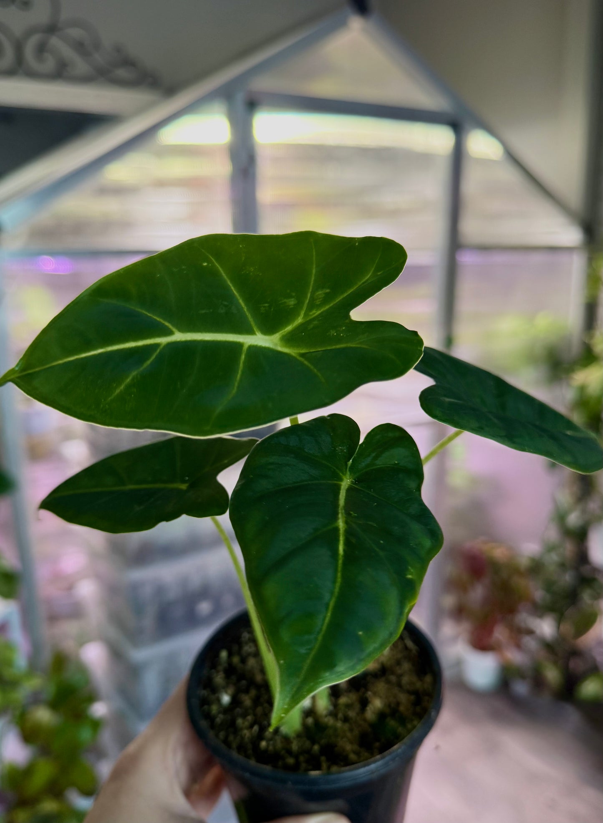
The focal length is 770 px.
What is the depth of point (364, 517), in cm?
29.3
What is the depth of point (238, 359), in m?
0.299
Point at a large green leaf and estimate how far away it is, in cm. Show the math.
Pixel: (331, 547)
Edge pixels: (277, 723), (344, 416)
Size in the image = sqrt((344 - 277)^2 + (723 - 416)^2) = 314 px
Actual size ≈ 11.6 cm
Distance = focal length * actual size / size in the image = 770 * 11.6 / 314 = 28.4 cm
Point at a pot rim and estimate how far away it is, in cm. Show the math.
Pixel: (307, 777)
Edge pixels: (193, 728), (430, 728)
Size in the image = 430 - 193 = 237 px
Actual size ≈ 10.4 cm
Distance = focal length * actual size / size in the image = 770 * 10.4 / 237 = 33.8 cm
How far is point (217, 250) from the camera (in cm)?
30.3
